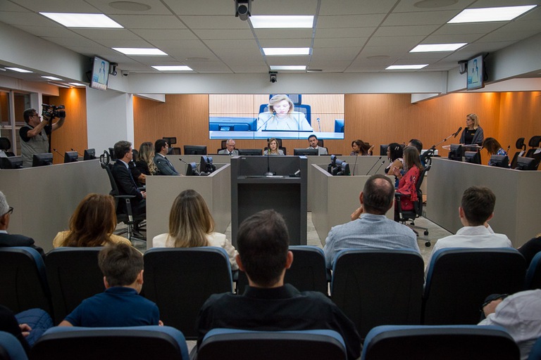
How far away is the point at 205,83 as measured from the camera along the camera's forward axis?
10.0m

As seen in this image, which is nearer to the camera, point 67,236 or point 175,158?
point 67,236

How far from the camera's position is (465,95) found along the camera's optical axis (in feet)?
42.1

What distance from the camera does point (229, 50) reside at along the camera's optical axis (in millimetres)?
7117

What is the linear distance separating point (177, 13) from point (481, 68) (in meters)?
5.18

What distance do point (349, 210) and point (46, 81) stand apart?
30.9 ft

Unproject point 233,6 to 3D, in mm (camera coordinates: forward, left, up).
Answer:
(4566, 368, 1727)

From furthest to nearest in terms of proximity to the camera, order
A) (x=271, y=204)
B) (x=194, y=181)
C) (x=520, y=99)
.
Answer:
(x=520, y=99) > (x=271, y=204) > (x=194, y=181)

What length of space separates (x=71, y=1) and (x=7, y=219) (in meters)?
2.76

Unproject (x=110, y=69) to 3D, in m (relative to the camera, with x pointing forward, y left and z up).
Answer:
(8.58, 2.98, 2.06)

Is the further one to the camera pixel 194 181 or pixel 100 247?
pixel 194 181

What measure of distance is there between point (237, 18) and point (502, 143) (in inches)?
395

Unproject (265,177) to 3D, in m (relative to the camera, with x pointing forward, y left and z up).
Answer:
(5.17, 0.06, 0.03)

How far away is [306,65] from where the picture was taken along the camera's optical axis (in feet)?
29.0

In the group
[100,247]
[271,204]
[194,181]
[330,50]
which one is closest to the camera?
[100,247]

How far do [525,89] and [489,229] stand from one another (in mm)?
8556

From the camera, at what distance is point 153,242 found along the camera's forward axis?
2732 millimetres

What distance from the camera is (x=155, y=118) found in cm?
1346

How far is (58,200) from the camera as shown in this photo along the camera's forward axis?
5.42m

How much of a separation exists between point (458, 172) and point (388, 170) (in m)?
0.91

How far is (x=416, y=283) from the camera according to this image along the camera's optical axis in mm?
2277

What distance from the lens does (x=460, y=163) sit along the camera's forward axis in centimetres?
616

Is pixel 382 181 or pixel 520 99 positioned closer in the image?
pixel 382 181
